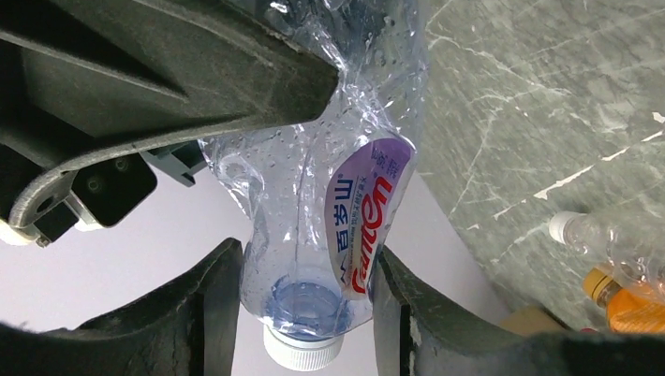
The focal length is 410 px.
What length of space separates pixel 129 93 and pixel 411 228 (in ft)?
2.082

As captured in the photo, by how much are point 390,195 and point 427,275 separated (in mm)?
599

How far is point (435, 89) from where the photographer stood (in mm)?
504

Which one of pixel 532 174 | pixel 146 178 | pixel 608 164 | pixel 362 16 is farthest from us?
pixel 532 174

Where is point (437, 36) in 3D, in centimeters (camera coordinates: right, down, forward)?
(11.3, -16.4, 44.1)

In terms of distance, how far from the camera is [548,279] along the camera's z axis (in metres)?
0.485

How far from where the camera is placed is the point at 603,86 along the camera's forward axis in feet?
0.932

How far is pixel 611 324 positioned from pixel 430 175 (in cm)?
38.0

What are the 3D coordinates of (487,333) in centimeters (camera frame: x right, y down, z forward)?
(2.6, 2.5, 6.7)

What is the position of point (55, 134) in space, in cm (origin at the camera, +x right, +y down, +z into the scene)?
(-7.7, -1.5, 11.1)

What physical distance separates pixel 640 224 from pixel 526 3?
0.632 feet

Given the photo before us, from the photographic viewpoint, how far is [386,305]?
0.106 meters

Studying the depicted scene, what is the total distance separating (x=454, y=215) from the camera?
657 mm

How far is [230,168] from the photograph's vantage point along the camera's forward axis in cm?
11.4

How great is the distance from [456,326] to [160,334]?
0.052 metres

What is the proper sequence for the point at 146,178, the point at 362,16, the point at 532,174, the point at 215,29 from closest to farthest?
the point at 215,29 → the point at 362,16 → the point at 146,178 → the point at 532,174

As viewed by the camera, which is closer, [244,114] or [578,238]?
[244,114]

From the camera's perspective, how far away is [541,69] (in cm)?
33.0

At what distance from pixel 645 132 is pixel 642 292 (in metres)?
0.120

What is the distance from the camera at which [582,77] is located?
29.7 cm

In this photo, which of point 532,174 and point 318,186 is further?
point 532,174

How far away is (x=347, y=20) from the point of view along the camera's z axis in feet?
0.341

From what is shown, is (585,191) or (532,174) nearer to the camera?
(585,191)
